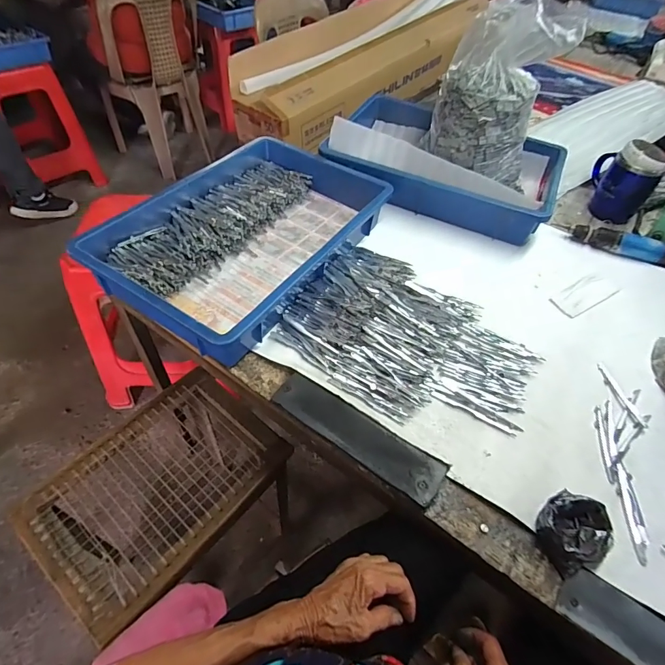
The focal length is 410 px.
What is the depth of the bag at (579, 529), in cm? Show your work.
Endpoints: (565, 489), (565, 579)
Real span ~ 8.9 cm
Span in the image = 579 - 489 = 90 px
Depth = focal length * real span / span in the image = 410 * 8.9 / 90 = 40.5 cm
